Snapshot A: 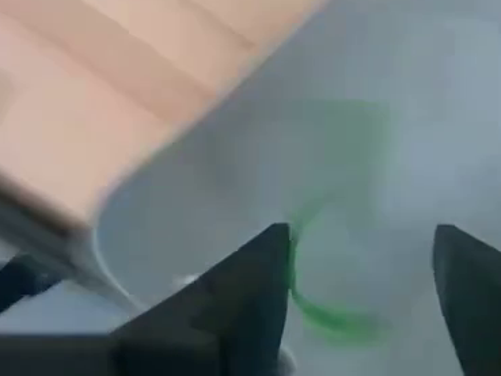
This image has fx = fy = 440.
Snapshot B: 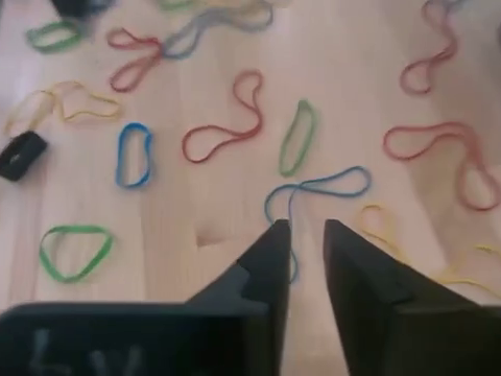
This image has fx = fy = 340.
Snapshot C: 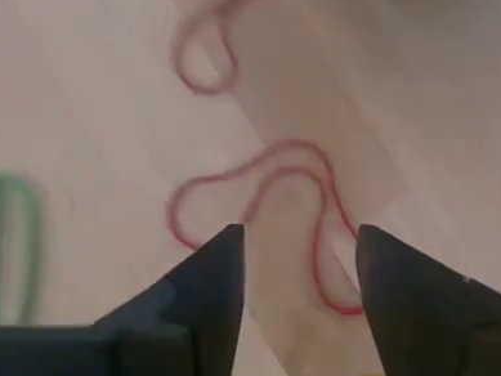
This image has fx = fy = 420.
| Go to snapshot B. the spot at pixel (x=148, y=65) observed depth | 38.7 cm |
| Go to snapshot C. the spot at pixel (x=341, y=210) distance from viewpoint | 19.3 cm |
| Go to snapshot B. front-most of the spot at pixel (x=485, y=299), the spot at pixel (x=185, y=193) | The spot at pixel (x=485, y=299) |
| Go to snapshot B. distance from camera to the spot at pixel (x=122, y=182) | 32.6 cm |
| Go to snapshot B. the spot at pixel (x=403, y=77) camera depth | 32.5 cm |
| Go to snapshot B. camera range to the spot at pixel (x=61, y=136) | 36.3 cm |
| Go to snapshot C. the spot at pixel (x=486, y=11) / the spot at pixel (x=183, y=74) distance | 15.2 cm |
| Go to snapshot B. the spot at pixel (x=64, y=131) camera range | 36.5 cm |
